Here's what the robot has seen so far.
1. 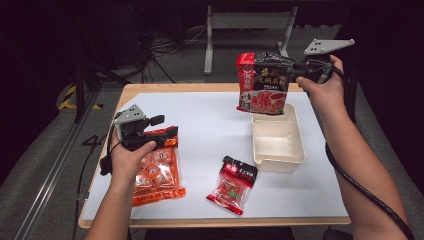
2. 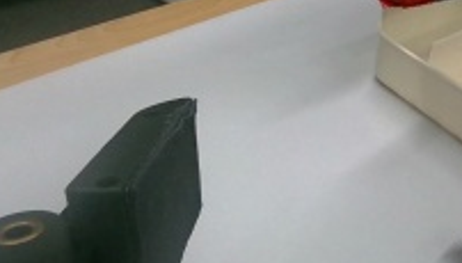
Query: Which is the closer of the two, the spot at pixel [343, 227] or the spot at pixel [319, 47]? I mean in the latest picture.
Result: The spot at pixel [343, 227].
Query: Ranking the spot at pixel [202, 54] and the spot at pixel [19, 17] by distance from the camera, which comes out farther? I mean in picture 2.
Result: The spot at pixel [19, 17].
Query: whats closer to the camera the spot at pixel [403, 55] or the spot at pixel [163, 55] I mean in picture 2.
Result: The spot at pixel [403, 55].
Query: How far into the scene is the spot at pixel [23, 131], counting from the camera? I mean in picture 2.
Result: 37.4 centimeters.
